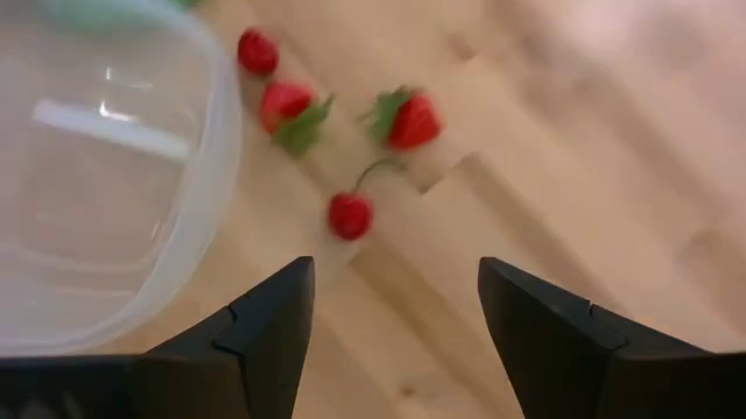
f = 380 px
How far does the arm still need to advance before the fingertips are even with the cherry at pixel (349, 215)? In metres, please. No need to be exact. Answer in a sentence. The forward offset of the cherry at pixel (349, 215) from the gripper's fingertips along the tool axis is 0.08m.
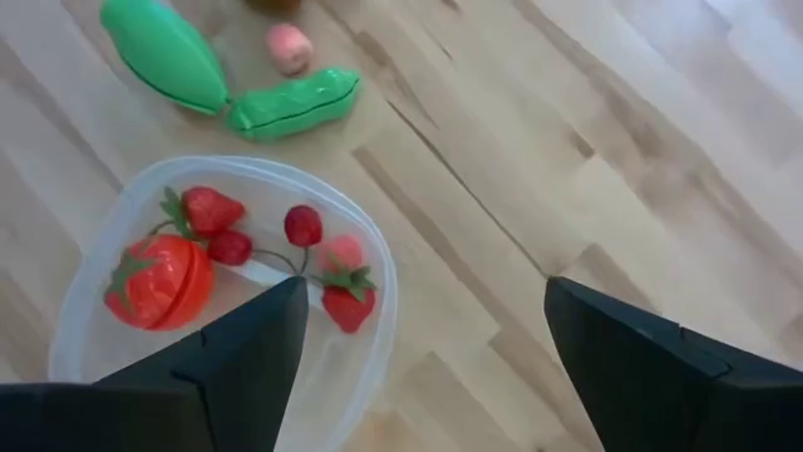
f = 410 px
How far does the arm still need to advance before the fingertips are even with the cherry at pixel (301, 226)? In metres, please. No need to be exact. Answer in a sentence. The forward offset of the cherry at pixel (301, 226) from the gripper's fingertips along the tool axis is 0.14m.
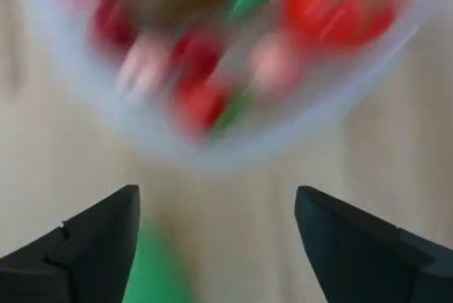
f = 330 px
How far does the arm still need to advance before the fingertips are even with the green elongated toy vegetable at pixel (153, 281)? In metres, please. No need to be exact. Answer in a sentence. The forward offset of the green elongated toy vegetable at pixel (153, 281) from the gripper's fingertips along the tool axis is 0.07m.
